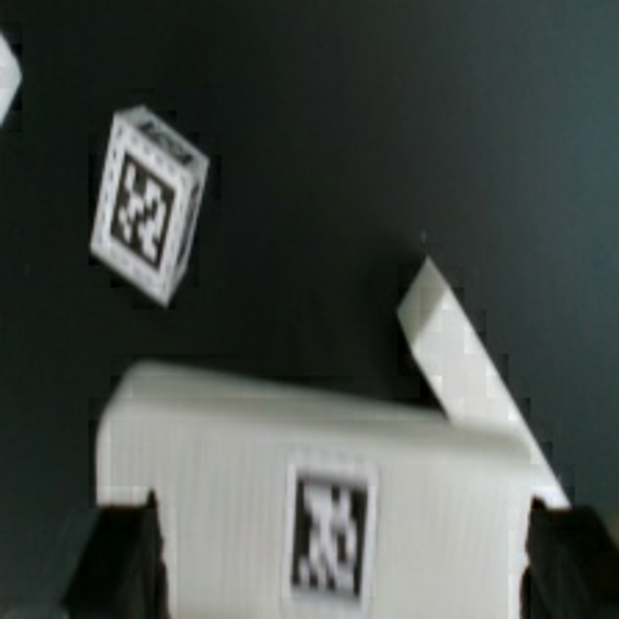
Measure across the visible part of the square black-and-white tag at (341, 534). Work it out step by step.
Real size ≈ 2.4 cm
Edge pixels: (285, 531), (373, 536)
Size in pixels = sqrt((373 - 285)^2 + (536 - 531)^2) = 88 px
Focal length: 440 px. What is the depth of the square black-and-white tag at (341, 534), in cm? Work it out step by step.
Depth = focal length * real size / size in pixels = 440 * 2.4 / 88 = 12.0 cm
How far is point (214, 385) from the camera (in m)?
0.121
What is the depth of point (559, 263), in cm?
20.6
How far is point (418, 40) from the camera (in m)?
0.187
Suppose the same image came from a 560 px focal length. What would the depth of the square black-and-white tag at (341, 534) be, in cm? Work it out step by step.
Depth = focal length * real size / size in pixels = 560 * 2.4 / 88 = 15.3 cm
